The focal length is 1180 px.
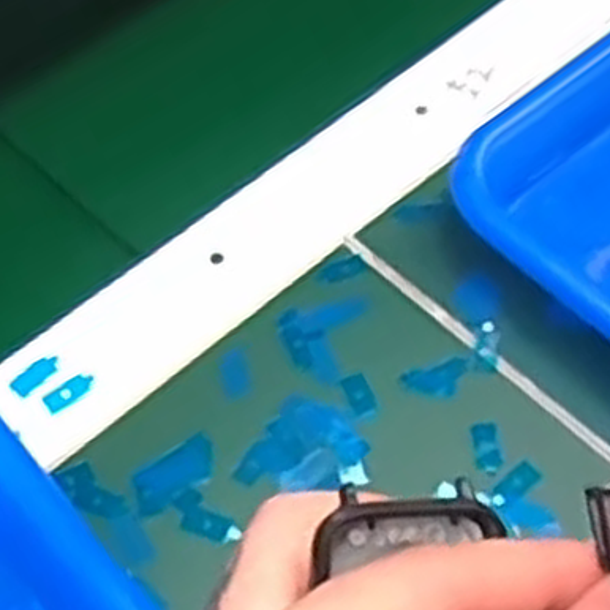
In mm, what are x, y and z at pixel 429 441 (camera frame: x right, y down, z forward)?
(38, 42, 358)

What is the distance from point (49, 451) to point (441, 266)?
141 millimetres

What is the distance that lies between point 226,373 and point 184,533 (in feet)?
0.179

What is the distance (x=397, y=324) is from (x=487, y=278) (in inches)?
1.37

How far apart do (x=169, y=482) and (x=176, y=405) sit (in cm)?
2.6

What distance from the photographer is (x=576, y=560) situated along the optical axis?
0.688 ft

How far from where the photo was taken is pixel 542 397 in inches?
14.39

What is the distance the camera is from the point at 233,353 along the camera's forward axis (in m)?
0.375

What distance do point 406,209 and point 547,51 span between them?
0.091 meters

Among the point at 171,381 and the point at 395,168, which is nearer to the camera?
the point at 171,381

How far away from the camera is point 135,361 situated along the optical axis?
1.220ft

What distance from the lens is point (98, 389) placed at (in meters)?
0.366

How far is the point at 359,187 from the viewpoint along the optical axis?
40.8 centimetres

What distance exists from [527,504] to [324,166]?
0.463 ft

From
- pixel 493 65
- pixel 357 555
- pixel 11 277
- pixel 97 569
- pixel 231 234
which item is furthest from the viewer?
pixel 11 277

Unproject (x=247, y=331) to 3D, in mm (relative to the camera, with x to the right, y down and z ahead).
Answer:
(-19, 8, 381)

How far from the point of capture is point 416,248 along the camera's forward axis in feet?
1.305

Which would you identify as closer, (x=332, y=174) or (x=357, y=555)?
(x=357, y=555)

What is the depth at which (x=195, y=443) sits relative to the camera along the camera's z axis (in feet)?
1.174

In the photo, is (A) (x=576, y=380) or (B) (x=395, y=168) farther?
(B) (x=395, y=168)

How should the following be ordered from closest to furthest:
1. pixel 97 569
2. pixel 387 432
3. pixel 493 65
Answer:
pixel 97 569
pixel 387 432
pixel 493 65

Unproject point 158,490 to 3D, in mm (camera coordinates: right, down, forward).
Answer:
(-43, 55, 349)

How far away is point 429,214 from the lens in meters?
0.404
